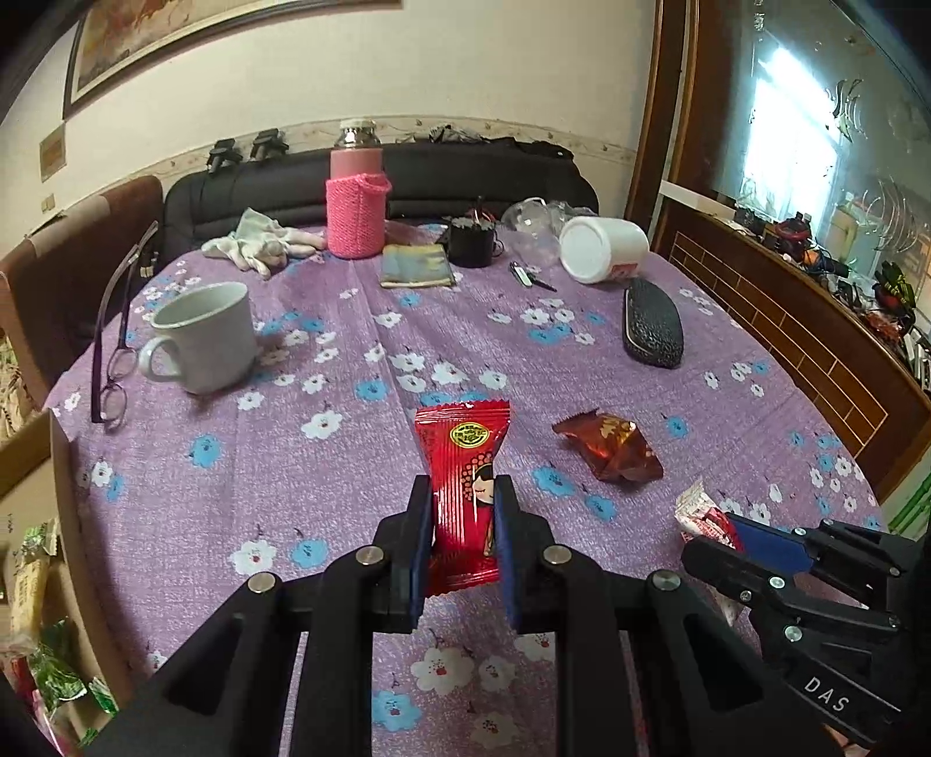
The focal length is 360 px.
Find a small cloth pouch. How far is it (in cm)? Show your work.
Position in the image: (416, 264)
Edges: (380, 265), (450, 265)
Apparent size = 450 − 380 = 70 px
Actual size ≈ 8.5 cm
Distance from the camera = focal length × actual size / apparent size = 360 × 8.5 / 70 = 43.7 cm
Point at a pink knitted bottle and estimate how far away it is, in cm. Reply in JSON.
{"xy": [355, 197], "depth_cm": 38.2}
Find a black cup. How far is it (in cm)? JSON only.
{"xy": [472, 239], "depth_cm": 42.1}
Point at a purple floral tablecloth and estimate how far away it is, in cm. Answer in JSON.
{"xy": [349, 454], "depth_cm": 20.9}
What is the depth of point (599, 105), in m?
1.22
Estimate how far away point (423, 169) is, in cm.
118.3
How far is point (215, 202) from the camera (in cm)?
101.4
